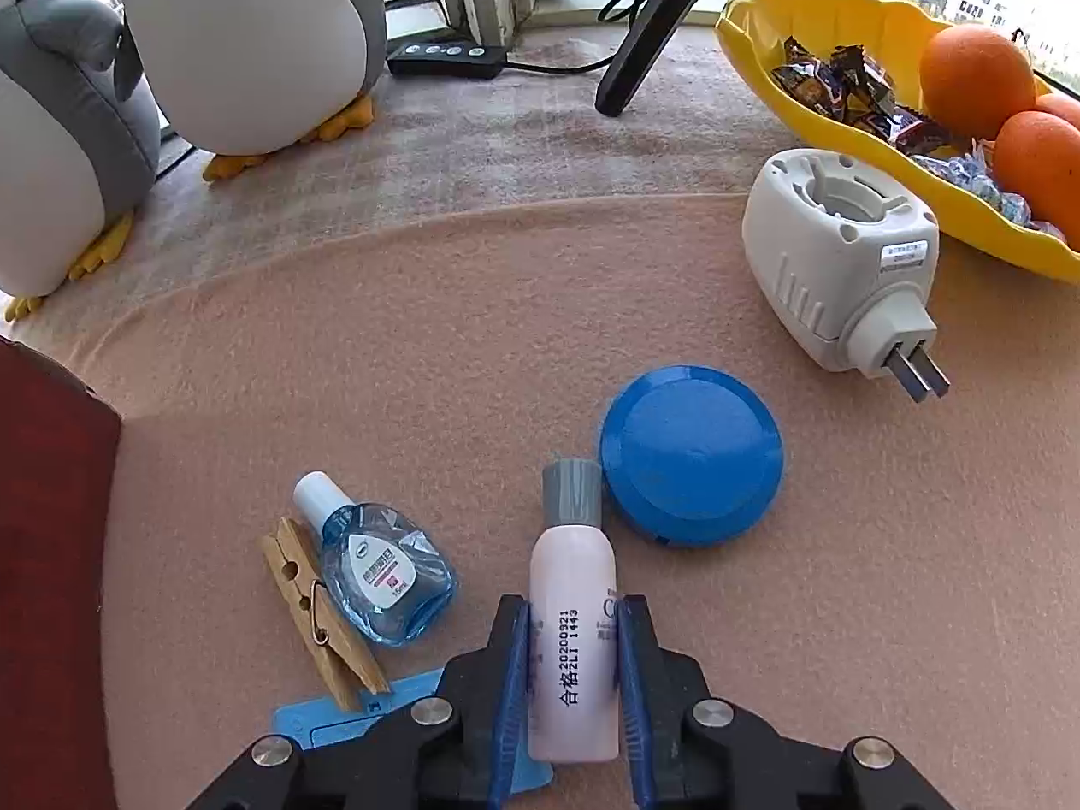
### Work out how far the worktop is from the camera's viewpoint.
5.1 inches or so.

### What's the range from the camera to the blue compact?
It's roughly 5.2 inches from the lens.

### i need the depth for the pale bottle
It's roughly 4.3 inches from the lens.

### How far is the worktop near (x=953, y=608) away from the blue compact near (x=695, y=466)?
Just about 3.8 inches.

